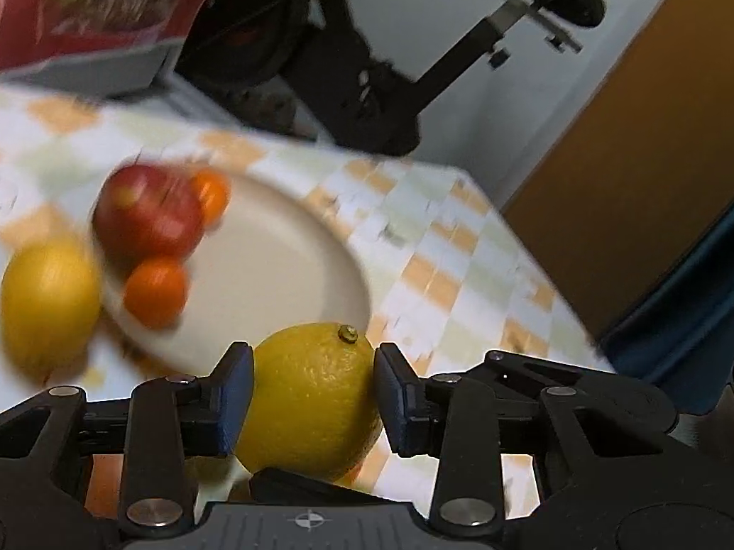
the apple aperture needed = 6 cm
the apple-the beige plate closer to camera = The apple
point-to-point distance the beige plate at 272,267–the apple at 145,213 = 12 cm
